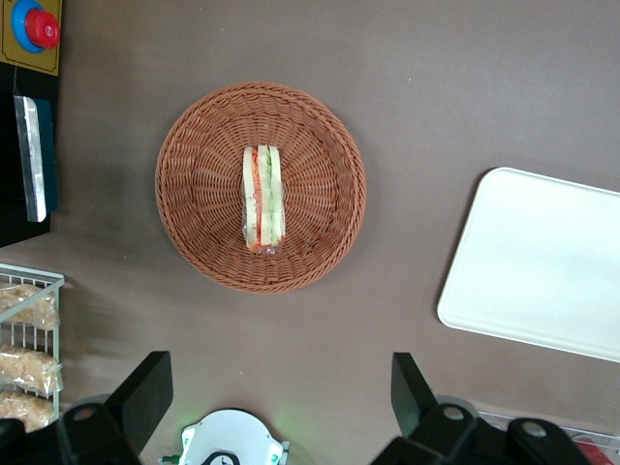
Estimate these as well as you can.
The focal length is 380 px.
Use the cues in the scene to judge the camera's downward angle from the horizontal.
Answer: 74 deg.
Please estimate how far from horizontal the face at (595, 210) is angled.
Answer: 0 deg.
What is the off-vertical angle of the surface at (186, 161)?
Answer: 33 deg.
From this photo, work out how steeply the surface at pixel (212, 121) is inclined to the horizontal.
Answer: 60 deg.
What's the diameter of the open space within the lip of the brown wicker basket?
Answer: 273mm.
